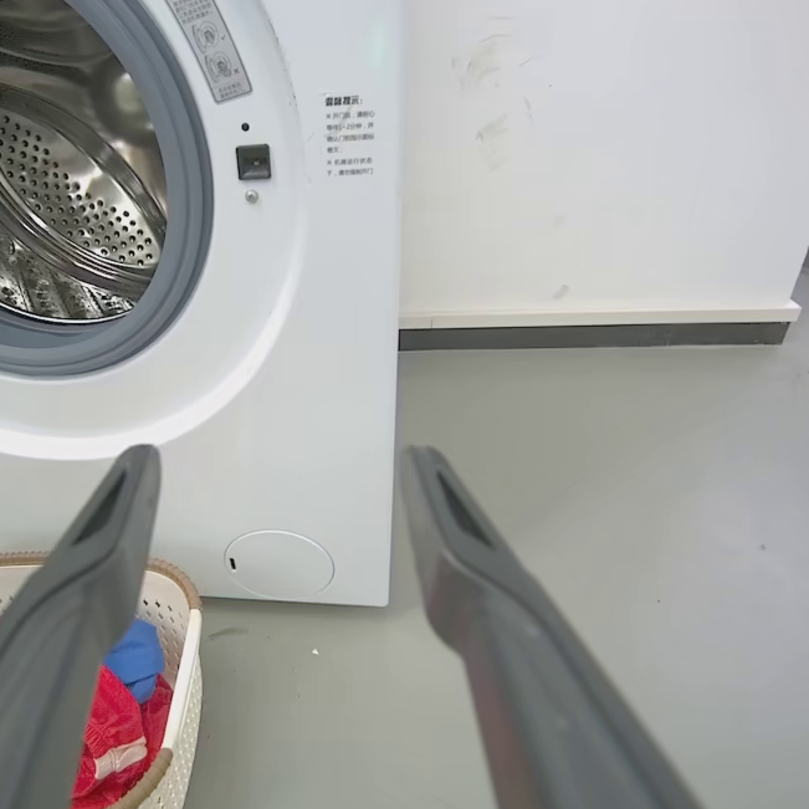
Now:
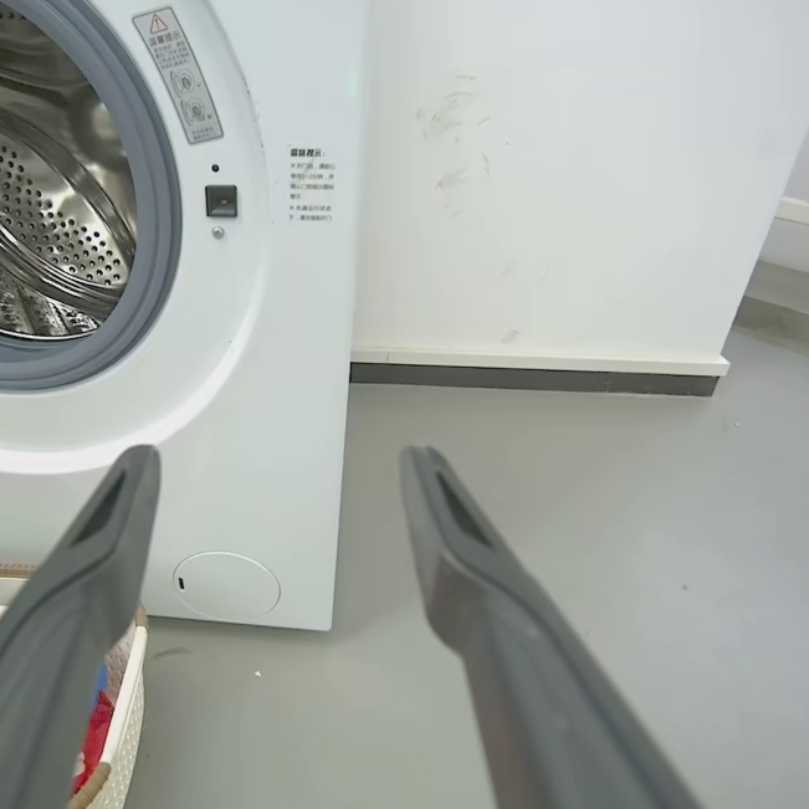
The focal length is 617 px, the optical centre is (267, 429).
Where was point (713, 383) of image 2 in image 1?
[784, 329]
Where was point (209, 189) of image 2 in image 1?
[240, 150]
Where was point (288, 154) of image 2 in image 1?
[323, 104]
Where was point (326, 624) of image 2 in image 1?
[382, 599]
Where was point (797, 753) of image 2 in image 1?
out of view
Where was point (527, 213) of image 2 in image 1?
[575, 158]
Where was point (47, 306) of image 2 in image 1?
[82, 290]
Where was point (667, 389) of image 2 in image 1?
[734, 338]
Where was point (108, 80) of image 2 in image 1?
[129, 42]
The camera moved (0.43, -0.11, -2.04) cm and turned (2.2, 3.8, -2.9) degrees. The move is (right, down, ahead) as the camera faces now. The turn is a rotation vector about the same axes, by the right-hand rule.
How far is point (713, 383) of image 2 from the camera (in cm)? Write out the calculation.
In image 1: (784, 329)
Lens distortion: too large to triangulate
Estimated depth ~ 109.9 cm
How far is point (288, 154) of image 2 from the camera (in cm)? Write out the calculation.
In image 1: (323, 104)
Lens distortion: small
With the camera's turn undone = (323, 104) rotated by (-2.2, -3.8, 2.9) degrees = (297, 137)
Shift in y = 137 - 154 = -17 px
Pixels from centre = 137 - 429 = -292 px
Depth = (focal length * move down - pixels from centre * move ahead) / shift = (617 * (-0.11) - (-292) * (-2.04)) / (-17) = (-67.87 - 595.68) / (-17) = -663.55 / (-17) = 39.0 cm
